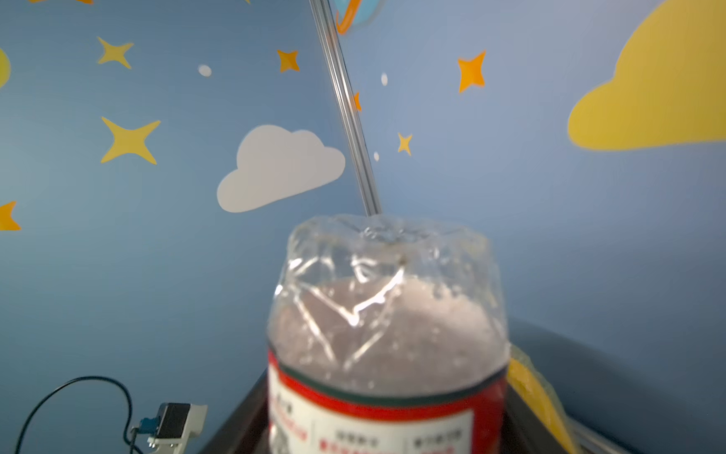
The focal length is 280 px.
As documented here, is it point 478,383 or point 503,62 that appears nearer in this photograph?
point 478,383

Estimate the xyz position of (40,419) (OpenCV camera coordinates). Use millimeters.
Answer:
(-531, 297, 490)

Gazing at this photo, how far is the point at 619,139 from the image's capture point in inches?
11.51

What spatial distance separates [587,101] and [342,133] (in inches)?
20.14

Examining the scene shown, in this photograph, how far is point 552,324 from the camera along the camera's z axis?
45.6 centimetres

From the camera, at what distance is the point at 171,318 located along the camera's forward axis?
0.565 meters

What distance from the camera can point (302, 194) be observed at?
0.670m

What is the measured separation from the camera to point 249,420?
7.2cm

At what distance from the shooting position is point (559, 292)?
42.3 cm

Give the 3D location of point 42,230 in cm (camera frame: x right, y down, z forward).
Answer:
(-51.8, 0.6, 46.6)

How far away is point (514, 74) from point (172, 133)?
1.939 ft

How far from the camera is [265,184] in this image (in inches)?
24.64

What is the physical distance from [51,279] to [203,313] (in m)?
0.232

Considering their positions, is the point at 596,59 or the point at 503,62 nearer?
the point at 596,59

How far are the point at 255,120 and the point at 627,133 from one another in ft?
2.025

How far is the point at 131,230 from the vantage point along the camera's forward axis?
0.521m

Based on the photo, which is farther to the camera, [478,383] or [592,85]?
[592,85]

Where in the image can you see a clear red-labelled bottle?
[387,327]
